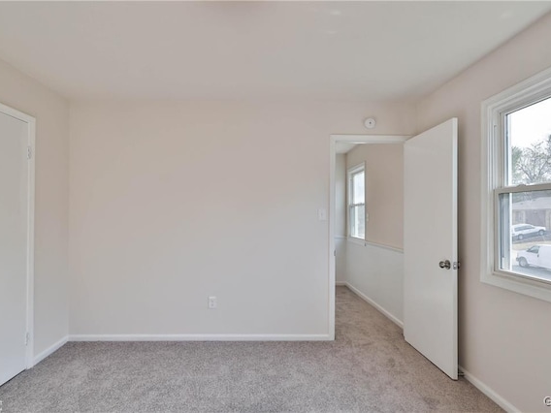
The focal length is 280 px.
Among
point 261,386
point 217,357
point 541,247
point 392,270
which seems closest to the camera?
point 541,247

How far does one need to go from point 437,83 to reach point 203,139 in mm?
2217

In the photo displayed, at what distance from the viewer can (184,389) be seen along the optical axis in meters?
2.02

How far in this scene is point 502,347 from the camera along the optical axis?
1919mm

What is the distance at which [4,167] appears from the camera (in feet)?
6.65

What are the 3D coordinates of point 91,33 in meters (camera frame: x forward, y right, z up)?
(1.74, -1.16, 1.10)

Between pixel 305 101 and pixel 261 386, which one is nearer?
pixel 261 386

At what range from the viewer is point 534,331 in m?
1.71

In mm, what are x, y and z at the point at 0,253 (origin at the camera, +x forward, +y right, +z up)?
(1998, -2021, -345)

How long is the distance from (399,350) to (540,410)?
1.08 m

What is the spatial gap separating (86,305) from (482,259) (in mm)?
3516

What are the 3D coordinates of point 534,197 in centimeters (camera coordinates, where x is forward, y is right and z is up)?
(177, 159, 6)

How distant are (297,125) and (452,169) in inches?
56.7

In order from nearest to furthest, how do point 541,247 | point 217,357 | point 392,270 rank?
point 541,247, point 217,357, point 392,270

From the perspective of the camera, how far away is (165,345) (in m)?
2.67

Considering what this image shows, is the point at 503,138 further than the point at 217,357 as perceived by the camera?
No

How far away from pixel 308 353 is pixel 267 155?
76.0 inches

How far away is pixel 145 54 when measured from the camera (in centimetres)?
198

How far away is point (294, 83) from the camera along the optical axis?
2466mm

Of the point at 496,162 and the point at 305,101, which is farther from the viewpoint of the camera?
the point at 305,101

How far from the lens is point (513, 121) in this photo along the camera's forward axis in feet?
6.36

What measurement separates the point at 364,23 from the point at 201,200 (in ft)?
6.57

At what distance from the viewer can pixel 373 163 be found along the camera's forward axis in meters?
4.07
